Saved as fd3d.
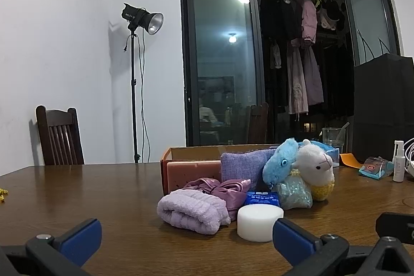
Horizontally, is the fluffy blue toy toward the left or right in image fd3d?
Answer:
right
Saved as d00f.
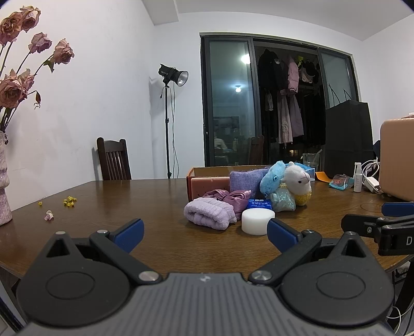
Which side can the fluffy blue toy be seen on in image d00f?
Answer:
right
